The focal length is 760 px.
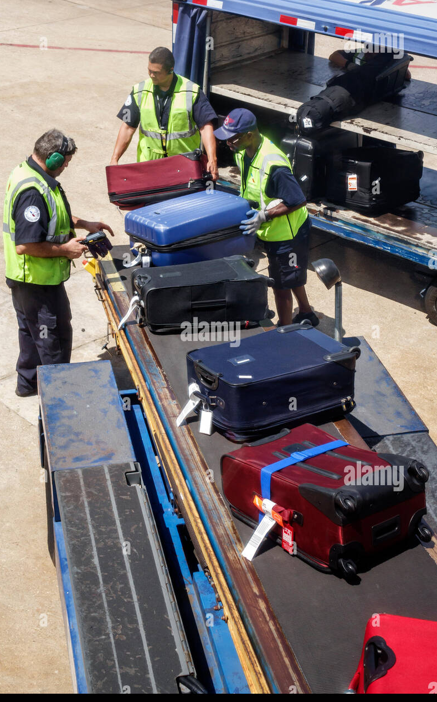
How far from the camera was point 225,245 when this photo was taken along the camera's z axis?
16.3ft

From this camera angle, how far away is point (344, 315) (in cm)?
663

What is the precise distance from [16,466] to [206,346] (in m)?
1.48

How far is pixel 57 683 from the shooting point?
350 centimetres

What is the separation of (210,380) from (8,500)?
1.69 metres

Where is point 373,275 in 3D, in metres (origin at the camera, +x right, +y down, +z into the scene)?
(1.48, -0.72, 7.30)

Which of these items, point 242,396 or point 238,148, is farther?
point 238,148

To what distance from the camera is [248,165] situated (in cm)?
531

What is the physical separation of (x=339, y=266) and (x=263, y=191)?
7.93 feet

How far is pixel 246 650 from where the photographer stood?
2704mm

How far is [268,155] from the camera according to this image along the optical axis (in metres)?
5.17

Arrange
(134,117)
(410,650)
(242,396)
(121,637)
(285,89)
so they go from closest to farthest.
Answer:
(410,650), (121,637), (242,396), (134,117), (285,89)

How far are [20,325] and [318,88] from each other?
419 cm

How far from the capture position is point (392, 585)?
2.81 meters

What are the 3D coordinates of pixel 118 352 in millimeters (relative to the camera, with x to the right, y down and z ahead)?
(-734, 10, 5571)

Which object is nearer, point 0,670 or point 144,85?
point 0,670

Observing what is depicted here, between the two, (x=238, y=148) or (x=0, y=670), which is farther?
(x=238, y=148)

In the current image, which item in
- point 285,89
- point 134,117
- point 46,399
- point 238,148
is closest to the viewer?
point 46,399

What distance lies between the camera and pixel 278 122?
7960 mm

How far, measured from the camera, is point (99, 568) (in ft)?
10.1

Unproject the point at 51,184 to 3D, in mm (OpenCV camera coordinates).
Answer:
(-1029, -1024, 4659)

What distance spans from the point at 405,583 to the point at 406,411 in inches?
73.6

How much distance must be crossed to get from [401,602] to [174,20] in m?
6.25
